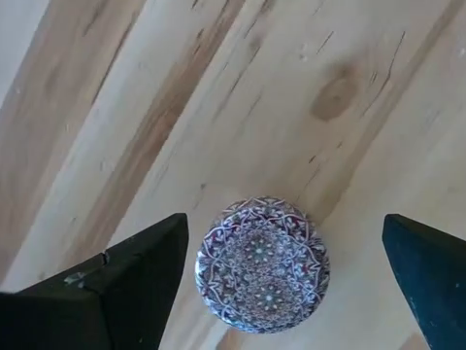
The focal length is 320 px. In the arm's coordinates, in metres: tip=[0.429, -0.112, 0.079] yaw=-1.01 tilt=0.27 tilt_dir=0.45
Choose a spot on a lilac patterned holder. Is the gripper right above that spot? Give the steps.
Lilac patterned holder: at (262, 264)
Where the gripper would land: (277, 217)
Error right in the image ≈ -0.006 m
Error up in the image ≈ -0.022 m
Image right, in the arm's axes = (cos(yaw), sin(yaw)) = (cos(-1.01), sin(-1.01)) = (0.532, -0.847)
Image up, in the arm's axes = (-sin(yaw), cos(yaw)) = (0.847, 0.532)
Move = error right × image right + error up × image up = -0.006 × (0.532, -0.847) + (-0.022) × (0.847, 0.532) = (-0.022, -0.007) m
Goal = tip + move = (0.429, -0.112) + (-0.022, -0.007) = (0.407, -0.119) m
Length of the move = √((-0.022)² + (-0.007)²) = 0.023 m
Lined up (within 0.02 m)? 0.023 ≥ 0.02, so no
